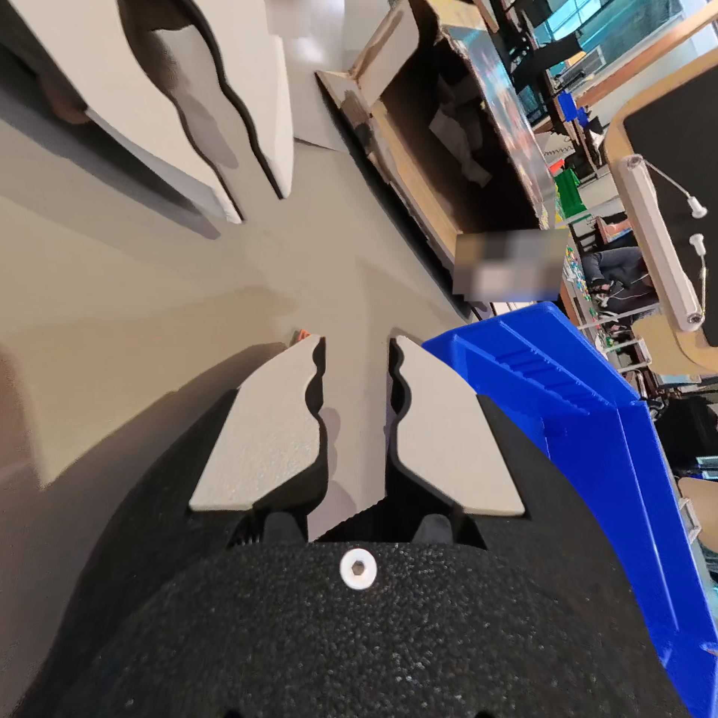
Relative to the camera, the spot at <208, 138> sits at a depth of 6.6 inches.
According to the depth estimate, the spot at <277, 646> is 1.6 inches from the camera.
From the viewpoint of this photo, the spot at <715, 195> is 12.8 inches away.
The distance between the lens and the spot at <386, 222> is 10.5 inches.
